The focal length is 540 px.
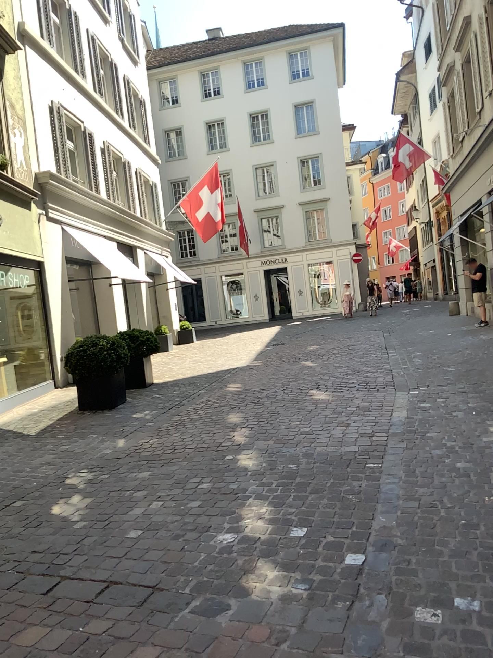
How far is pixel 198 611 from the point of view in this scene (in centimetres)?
228

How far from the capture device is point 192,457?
14.8 feet

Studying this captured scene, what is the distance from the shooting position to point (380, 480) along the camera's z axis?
11.6 ft

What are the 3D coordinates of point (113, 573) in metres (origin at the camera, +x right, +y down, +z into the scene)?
(-0.67, 1.22, 2.69)

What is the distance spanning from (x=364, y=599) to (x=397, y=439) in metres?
2.26

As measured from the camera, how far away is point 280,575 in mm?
2479

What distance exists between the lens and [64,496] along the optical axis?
13.1 ft

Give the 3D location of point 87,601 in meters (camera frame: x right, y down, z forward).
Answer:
(-0.72, 1.24, 2.46)

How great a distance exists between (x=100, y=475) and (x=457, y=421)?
3036mm

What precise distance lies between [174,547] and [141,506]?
2.42 feet

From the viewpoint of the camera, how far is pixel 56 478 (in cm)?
447

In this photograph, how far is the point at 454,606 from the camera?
2135 mm

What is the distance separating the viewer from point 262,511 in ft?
10.6

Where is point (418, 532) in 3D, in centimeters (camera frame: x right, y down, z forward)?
(87, 104, 277)

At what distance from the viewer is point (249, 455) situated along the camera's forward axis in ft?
14.5
